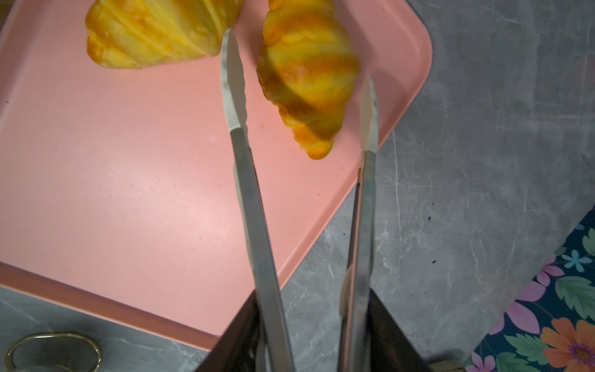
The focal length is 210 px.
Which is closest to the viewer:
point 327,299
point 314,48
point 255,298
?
point 255,298

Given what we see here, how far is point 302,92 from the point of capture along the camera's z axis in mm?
153

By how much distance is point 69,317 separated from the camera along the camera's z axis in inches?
7.99

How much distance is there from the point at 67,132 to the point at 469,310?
523mm

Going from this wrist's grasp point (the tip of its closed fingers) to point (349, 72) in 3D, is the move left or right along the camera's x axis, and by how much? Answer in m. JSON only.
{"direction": "right", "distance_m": 0.029}

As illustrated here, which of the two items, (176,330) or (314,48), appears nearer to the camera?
(314,48)

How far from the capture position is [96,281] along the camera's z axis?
19.7 centimetres

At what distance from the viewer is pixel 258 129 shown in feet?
0.632

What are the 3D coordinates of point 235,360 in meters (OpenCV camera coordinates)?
(-0.022, 0.049, 0.060)

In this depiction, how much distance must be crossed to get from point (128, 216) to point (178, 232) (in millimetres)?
42

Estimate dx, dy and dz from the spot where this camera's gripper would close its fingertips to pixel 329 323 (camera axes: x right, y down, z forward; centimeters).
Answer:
(2.5, 12.7, 18.2)

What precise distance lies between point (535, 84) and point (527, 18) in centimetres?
7.1

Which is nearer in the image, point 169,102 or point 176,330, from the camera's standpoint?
point 169,102

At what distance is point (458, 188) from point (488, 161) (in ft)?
0.163

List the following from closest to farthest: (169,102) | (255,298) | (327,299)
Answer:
(255,298), (169,102), (327,299)

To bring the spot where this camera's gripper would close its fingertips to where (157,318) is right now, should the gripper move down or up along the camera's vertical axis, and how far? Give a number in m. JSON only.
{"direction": "down", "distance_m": 0.086}

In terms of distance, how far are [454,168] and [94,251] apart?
0.383 m

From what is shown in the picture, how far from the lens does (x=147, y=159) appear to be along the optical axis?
0.179 meters

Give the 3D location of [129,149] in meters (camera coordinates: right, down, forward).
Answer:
(-0.153, -0.024, 0.175)

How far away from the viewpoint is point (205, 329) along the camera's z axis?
23.5cm

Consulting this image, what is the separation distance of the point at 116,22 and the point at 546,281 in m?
0.657

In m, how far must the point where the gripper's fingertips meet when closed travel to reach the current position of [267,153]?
0.135

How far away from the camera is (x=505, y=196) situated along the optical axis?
286mm

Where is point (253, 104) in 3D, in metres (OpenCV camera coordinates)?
(-0.051, -0.062, 0.187)

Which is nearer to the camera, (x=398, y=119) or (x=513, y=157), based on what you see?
(x=398, y=119)

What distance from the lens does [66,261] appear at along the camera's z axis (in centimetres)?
18.7

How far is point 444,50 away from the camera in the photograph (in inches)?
8.48
